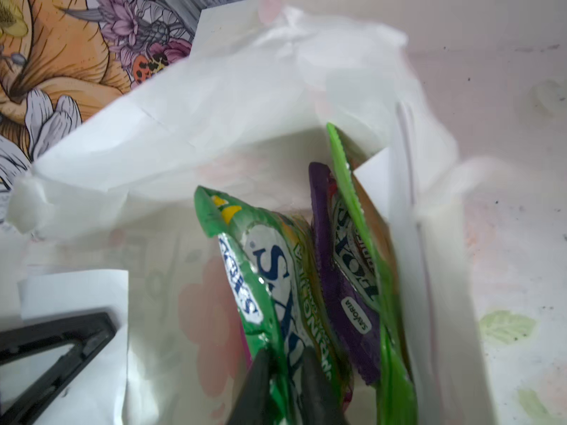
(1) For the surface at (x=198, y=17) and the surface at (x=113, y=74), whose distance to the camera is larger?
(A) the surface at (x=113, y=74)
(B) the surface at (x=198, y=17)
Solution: B
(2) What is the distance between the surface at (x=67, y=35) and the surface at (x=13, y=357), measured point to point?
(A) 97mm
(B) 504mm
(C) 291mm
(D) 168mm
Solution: B
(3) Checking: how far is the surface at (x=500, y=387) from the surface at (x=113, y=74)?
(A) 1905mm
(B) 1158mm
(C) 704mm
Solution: C
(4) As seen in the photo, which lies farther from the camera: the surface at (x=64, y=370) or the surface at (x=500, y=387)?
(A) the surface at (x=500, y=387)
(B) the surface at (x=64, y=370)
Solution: A
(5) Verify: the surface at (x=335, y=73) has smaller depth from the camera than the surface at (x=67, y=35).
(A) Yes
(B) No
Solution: A
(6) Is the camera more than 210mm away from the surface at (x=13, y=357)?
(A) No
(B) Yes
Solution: A
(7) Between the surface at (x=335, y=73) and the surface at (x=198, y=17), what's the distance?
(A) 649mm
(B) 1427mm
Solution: A
